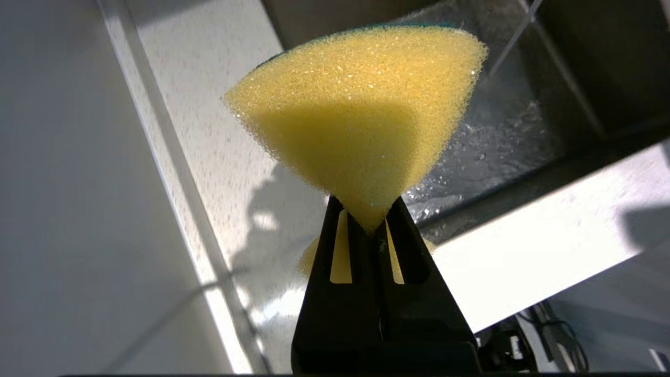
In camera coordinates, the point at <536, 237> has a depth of 38.1 cm.
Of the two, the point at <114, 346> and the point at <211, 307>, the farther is the point at <211, 307>.
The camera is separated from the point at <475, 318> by 36.4 cm.
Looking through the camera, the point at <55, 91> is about 26.4 cm away.
